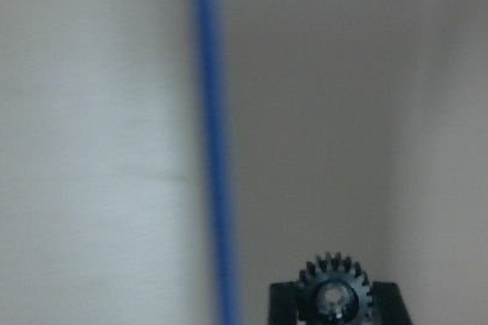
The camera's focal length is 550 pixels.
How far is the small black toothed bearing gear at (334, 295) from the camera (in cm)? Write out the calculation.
Physical span ≈ 2.0 cm
Edge pixels: (298, 299), (371, 292)
Apparent span = √((371 − 298)² + (299 − 292)²) = 73 px
Depth = focal length × physical span ÷ apparent span = 550 × 2.0 ÷ 73 = 15.1 cm
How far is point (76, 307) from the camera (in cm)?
28.8
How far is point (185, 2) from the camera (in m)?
0.24
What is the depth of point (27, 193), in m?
0.27
